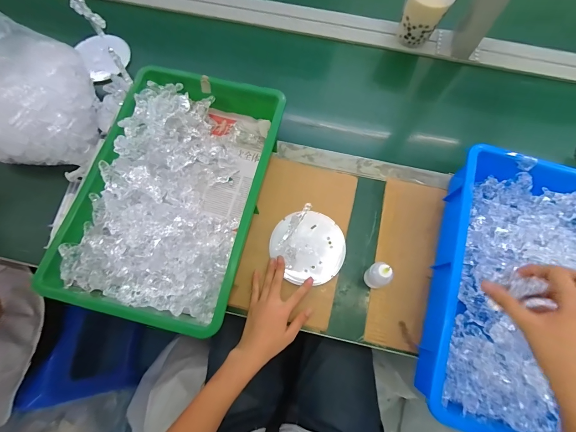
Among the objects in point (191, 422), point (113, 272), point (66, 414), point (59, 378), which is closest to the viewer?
point (191, 422)

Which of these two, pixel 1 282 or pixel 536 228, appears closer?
pixel 536 228

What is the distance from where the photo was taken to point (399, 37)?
0.642 m

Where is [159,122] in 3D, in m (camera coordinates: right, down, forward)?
(-0.228, -0.165, 0.508)

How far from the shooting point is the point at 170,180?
1.687ft

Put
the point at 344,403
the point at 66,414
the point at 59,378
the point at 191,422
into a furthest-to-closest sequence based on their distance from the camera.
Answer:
the point at 66,414, the point at 59,378, the point at 344,403, the point at 191,422

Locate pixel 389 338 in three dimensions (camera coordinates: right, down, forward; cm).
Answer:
(16.5, 19.8, 46.4)

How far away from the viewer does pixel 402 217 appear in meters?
0.531

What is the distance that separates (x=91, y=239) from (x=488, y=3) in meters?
0.815

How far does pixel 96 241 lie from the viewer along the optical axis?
1.441 ft

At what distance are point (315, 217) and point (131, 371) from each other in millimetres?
979

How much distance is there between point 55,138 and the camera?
19.46 inches

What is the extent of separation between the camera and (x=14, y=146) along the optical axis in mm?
503

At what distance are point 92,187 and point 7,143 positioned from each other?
0.671ft

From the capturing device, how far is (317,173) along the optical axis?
0.539 metres

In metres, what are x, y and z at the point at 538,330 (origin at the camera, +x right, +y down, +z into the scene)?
(0.256, 0.117, 0.292)

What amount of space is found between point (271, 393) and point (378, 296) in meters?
0.321

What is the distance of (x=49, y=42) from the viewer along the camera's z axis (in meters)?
0.486

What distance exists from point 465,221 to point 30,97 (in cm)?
72.1

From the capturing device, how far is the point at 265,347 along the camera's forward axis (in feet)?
1.389

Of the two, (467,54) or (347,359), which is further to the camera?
(467,54)

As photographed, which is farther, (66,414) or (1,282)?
(66,414)

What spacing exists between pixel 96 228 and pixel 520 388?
0.664m
